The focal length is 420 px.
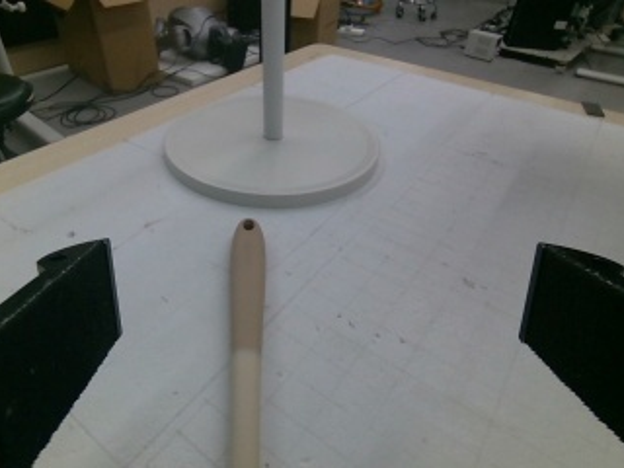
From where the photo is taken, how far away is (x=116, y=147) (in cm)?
40.1

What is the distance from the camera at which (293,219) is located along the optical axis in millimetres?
333

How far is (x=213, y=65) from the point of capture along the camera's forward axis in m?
2.323

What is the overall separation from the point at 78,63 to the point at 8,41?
14.38 inches

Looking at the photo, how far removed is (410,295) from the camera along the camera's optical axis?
0.279 m

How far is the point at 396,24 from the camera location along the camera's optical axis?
3.548 m

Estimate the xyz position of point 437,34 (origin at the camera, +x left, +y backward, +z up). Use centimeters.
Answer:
(-98.0, -339.9, 157.4)

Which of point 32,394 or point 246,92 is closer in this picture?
point 32,394

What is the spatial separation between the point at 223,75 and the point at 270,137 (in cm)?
209.9

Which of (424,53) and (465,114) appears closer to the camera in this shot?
(465,114)

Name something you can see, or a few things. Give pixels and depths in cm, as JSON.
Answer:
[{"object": "handle", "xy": [248, 332], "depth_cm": 22.3}]

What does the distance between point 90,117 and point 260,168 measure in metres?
1.773

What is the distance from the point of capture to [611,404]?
0.076 metres

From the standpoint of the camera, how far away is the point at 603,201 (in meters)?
0.392

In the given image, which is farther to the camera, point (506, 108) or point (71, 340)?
point (506, 108)

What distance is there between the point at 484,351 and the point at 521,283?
0.073 metres

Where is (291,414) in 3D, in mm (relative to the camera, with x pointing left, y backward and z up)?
(10, -207, -89)

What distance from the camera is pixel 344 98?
0.537m
